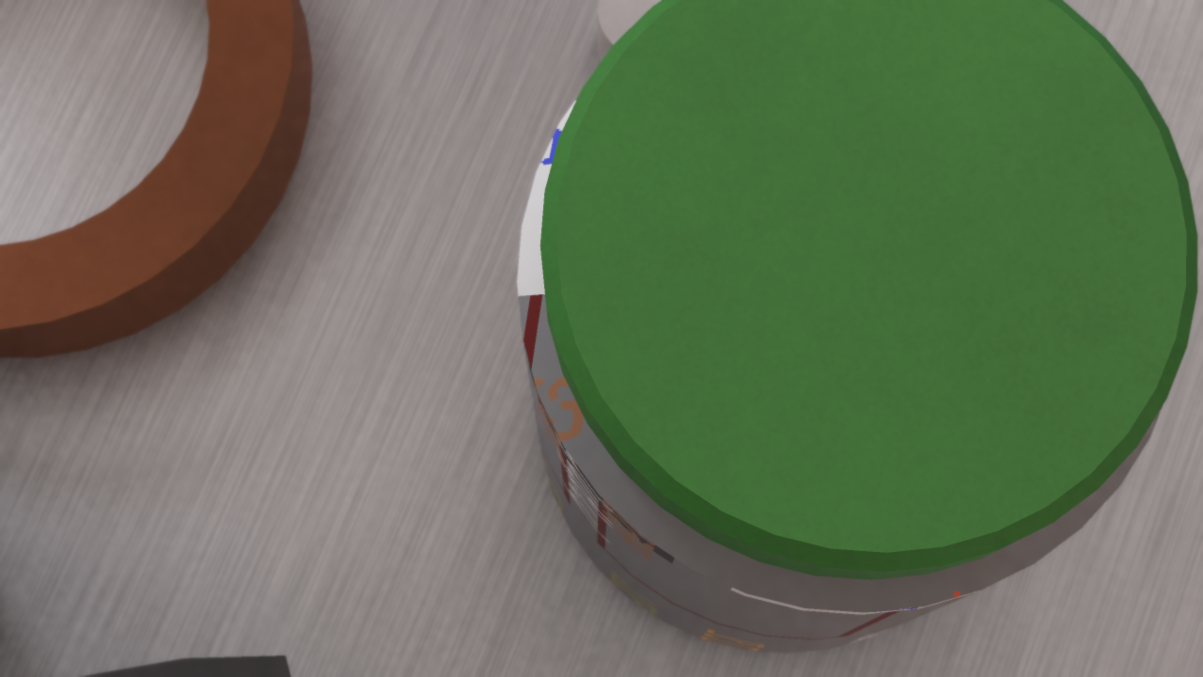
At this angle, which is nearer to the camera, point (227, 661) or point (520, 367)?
point (227, 661)

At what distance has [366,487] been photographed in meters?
0.350

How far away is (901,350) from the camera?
0.754ft

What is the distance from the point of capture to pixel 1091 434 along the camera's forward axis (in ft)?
0.747

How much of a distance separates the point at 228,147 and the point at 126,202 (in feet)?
0.066

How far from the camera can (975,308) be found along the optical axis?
0.231 meters

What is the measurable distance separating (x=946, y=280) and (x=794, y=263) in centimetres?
1.8

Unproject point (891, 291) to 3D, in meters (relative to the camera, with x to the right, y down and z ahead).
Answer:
(0.035, -0.006, 0.231)

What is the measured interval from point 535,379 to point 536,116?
0.126 metres

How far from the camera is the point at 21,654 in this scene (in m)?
0.344

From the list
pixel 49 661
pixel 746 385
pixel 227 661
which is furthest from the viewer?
pixel 49 661

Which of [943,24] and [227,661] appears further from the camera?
[943,24]

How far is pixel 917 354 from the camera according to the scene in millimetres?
230

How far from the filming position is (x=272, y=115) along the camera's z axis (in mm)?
340

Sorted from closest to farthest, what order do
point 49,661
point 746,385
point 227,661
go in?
point 227,661, point 746,385, point 49,661

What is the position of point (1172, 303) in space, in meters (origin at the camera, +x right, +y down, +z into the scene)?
(0.068, -0.004, 0.231)

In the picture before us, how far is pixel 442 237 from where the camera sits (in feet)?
1.183

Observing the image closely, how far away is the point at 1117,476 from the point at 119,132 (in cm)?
20.4

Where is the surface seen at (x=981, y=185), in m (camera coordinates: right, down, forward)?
(0.046, -0.019, 0.234)

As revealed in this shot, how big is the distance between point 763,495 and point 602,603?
12.5cm

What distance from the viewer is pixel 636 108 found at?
0.774ft

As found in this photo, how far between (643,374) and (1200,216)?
0.568 feet
